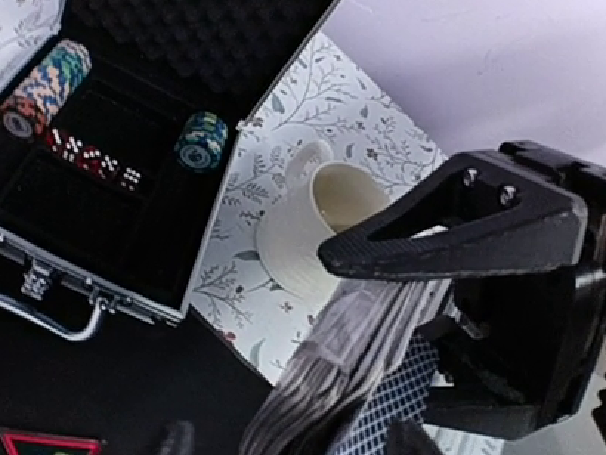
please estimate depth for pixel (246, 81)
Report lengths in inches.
about 17.0 in
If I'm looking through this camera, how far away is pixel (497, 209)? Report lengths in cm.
about 15.6 cm
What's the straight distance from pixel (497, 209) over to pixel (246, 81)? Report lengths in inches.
about 12.7 in
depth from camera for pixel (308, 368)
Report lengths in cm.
about 10.9 cm
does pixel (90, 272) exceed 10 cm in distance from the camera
yep
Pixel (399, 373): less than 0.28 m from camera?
yep
